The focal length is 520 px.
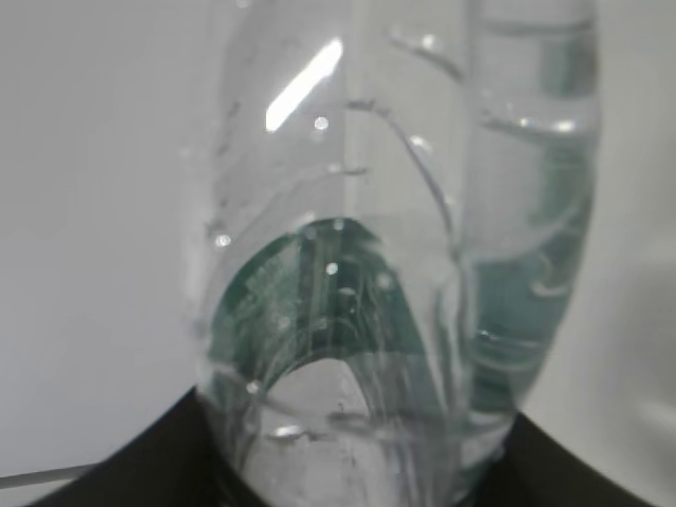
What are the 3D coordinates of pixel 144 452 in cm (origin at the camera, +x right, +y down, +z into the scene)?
(-2.9, 3.1, 7.6)

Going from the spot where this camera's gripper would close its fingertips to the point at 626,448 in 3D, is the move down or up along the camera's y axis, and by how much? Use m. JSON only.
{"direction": "down", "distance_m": 0.052}

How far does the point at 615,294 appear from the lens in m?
0.215

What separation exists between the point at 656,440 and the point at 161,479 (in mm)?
194

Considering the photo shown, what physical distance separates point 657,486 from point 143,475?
201 mm

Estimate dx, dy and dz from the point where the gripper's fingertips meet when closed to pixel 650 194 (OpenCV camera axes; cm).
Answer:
(11.4, -4.9, 7.6)

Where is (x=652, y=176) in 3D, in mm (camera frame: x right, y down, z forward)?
(116, -23, 195)

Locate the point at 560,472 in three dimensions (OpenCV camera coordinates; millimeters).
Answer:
(31, 33, 74)

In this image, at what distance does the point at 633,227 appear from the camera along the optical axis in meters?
0.205

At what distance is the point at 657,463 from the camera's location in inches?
7.70

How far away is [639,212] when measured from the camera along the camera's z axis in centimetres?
20.1

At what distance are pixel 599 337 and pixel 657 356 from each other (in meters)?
0.034

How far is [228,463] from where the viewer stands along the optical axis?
7.9cm

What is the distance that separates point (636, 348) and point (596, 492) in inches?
6.19

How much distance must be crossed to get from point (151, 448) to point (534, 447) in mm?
58

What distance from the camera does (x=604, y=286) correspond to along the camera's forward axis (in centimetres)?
22.2

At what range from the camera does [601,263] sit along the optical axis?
22.4cm

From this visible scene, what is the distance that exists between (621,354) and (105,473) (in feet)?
0.667

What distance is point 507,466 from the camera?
74mm

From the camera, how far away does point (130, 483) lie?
68mm
